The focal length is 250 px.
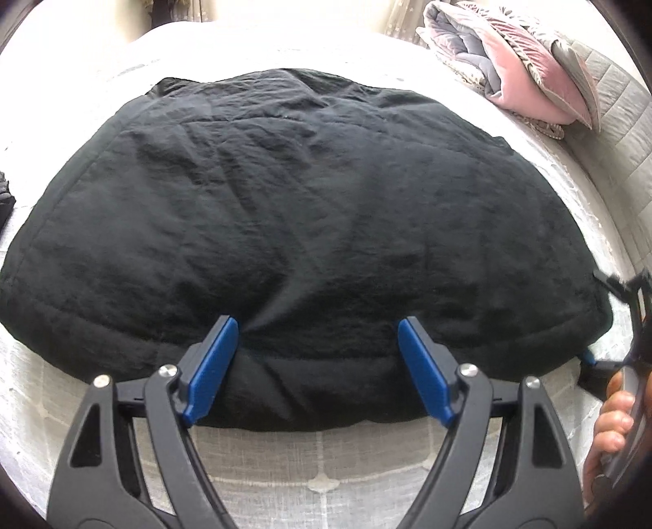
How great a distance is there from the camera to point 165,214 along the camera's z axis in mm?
134

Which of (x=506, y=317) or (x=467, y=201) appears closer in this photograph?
(x=506, y=317)

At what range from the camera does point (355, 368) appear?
4.43 inches

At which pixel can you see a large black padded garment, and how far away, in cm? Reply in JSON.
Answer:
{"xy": [310, 228], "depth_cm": 14.1}

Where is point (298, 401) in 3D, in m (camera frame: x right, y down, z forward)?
(-0.008, 0.065, 0.102)

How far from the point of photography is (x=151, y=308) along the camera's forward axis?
4.20 inches

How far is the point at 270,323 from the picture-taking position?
4.62 inches

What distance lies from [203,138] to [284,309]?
15.4 cm

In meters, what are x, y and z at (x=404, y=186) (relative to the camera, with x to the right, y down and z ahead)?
(0.062, -0.052, 0.165)

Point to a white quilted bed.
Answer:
(326, 484)

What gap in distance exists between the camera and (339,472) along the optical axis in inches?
3.65

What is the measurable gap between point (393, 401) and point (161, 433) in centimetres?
10.6

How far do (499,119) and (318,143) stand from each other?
2.100 feet

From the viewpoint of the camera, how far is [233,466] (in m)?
0.088

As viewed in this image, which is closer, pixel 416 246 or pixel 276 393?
pixel 276 393

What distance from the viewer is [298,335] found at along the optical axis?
0.384 ft

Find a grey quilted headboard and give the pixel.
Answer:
[620, 118]

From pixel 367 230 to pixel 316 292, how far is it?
49 mm

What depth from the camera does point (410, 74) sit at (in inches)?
17.72
